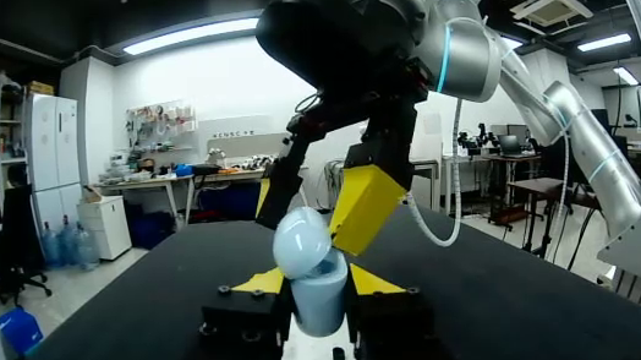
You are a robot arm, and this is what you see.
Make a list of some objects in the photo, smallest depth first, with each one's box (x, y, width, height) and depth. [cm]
- laptop: [498, 135, 29, 24]; 241.2 cm
- pegboard: [126, 100, 72, 52]; 291.9 cm

